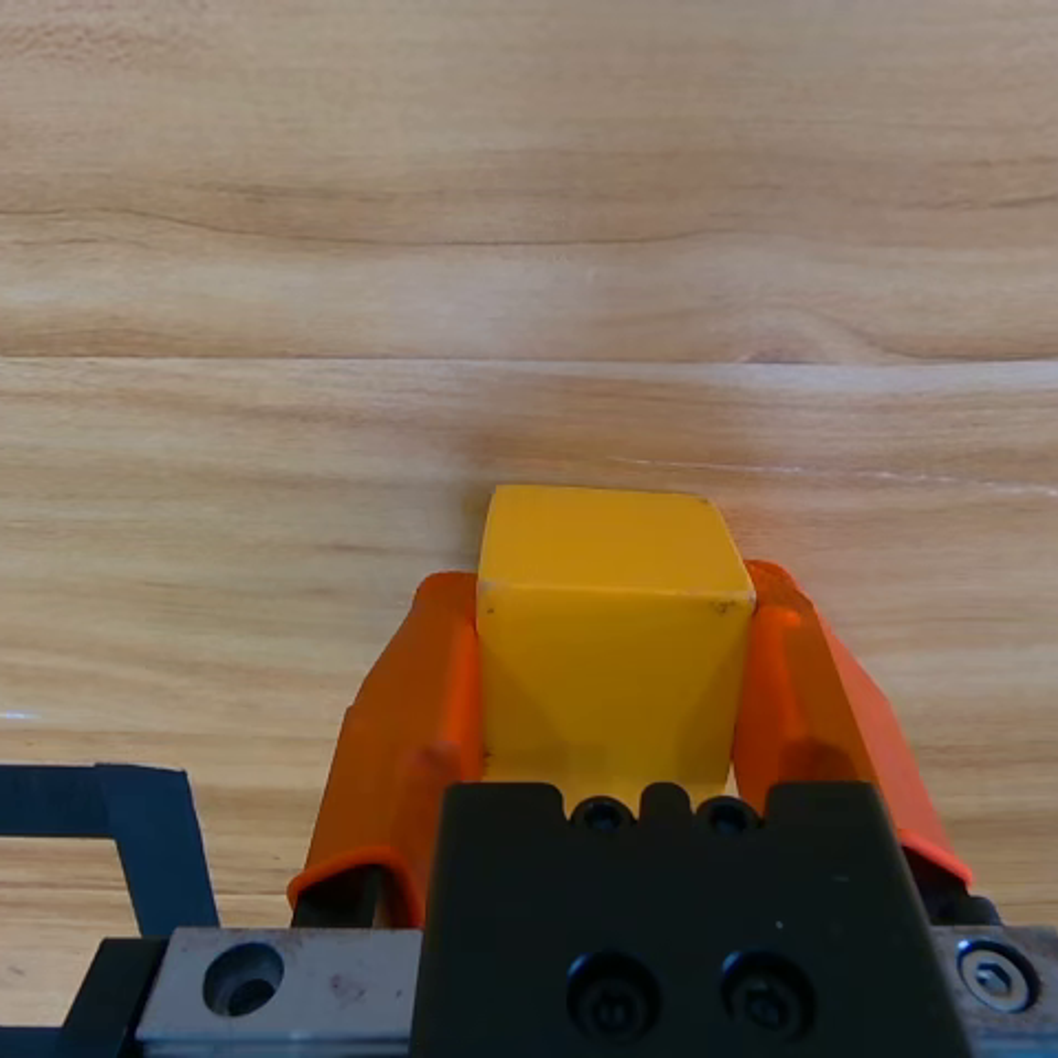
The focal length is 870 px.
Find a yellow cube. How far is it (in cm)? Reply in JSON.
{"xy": [618, 600], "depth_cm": 12.2}
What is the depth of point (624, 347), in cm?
14.3
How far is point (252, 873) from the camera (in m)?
0.193
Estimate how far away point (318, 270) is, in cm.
14.0
